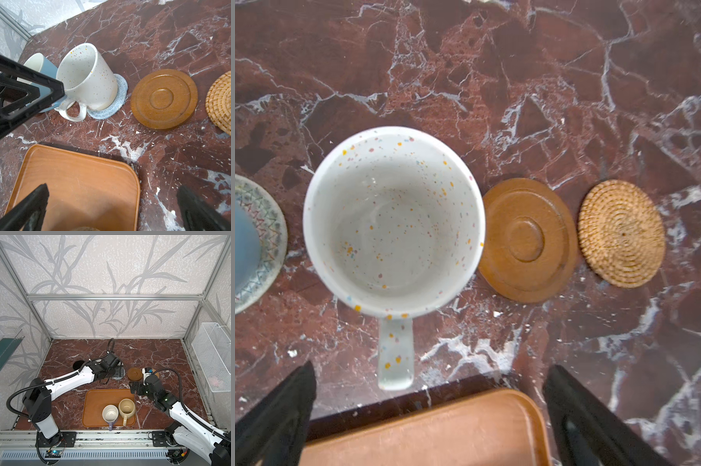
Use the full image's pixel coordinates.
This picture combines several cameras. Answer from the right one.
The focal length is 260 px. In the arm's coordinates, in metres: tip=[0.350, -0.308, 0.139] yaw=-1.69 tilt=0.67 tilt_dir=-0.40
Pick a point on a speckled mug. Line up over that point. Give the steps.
Speckled mug: at (395, 221)
Where the gripper would land: (411, 356)
Gap right in the picture ≈ -0.001 m
Gap up in the picture ≈ 0.081 m
Picture right, in the arm's axes = (cos(yaw), sin(yaw)) = (cos(-1.69), sin(-1.69)) = (-0.119, -0.993)
Picture up, in the arm's axes = (-sin(yaw), cos(yaw)) = (0.993, -0.119)
Move = gap right × picture right + gap up × picture up = -0.001 × (-0.119, -0.993) + 0.081 × (0.993, -0.119) = (0.081, -0.009) m
Target = tip + move = (0.350, -0.308) + (0.081, -0.009) = (0.431, -0.317) m
Length of the move = √(0.081² + (-0.009)²) = 0.081 m
Lined up before moving (within 0.02 m)? 0.081 ≥ 0.02, so no
